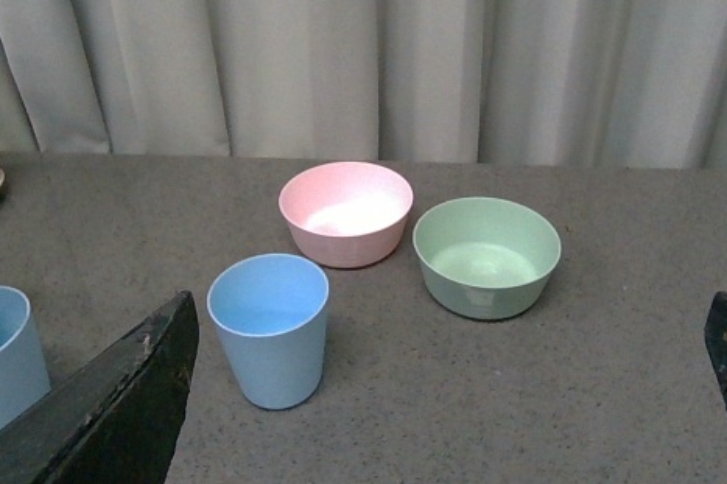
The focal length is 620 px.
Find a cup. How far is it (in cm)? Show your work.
Position in the image: (268, 302)
Opposite edges: (267, 254), (267, 408)
Size in the image = 408 - 254 = 154 px
Real size ~ 10.1 cm
Depth = focal length * real size / size in the image = 620 * 10.1 / 154 = 40.7 cm
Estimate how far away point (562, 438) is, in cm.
39.6
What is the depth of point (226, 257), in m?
0.558
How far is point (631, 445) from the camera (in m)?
0.391
